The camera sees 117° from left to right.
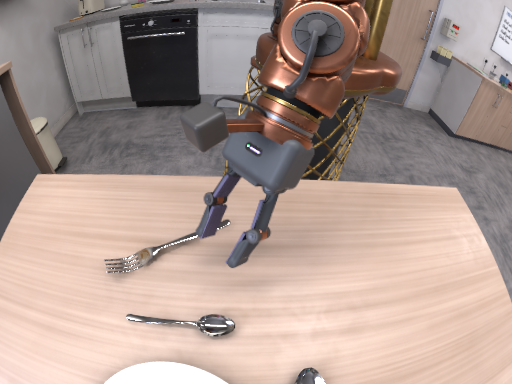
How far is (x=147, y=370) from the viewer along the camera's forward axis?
20.9 centimetres

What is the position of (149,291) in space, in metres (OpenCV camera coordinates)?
(-0.140, 0.131, 0.291)

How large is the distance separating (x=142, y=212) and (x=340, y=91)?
0.34m

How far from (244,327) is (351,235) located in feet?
0.72

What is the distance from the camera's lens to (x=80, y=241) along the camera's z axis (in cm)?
32.3

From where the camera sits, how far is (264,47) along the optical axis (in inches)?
22.52

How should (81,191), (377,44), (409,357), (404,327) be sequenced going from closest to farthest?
1. (409,357)
2. (404,327)
3. (81,191)
4. (377,44)

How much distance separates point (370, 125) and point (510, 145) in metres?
2.63

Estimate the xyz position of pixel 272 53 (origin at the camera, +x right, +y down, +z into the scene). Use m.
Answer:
(0.014, -0.121, 0.197)

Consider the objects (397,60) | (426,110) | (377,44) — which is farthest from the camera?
(426,110)

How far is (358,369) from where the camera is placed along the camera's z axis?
23.9cm

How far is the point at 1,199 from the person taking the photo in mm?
703

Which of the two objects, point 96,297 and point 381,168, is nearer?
point 96,297

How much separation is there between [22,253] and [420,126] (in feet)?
10.26

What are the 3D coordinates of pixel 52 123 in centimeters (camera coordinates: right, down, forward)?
(-178.2, -60.0, 162.7)

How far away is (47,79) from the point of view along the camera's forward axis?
143.9cm

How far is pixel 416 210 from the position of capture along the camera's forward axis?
428mm

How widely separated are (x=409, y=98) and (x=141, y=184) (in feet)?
10.34

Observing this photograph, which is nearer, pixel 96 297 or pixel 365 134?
pixel 96 297

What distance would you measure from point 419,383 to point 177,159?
1.61 m

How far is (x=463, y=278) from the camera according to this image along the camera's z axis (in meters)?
0.33

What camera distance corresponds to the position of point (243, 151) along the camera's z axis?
0.739 feet

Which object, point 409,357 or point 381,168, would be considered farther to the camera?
point 381,168
